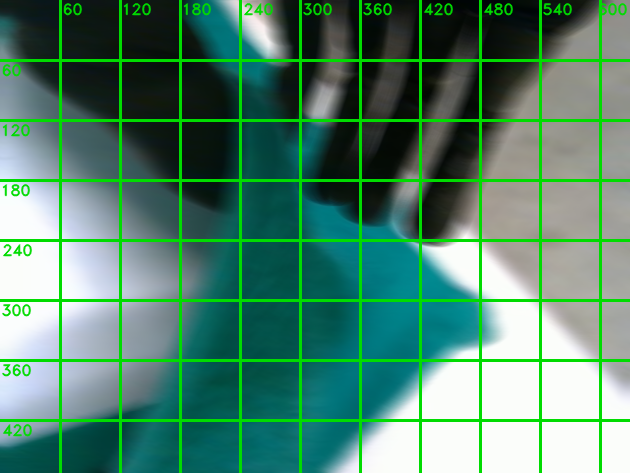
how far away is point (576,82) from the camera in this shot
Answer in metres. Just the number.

0.503

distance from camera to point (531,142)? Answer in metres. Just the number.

0.543

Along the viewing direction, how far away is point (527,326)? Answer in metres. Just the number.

0.472

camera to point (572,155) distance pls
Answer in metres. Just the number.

0.515

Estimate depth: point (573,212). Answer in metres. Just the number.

0.521

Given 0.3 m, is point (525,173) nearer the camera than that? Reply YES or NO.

NO

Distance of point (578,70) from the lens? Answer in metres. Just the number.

0.501

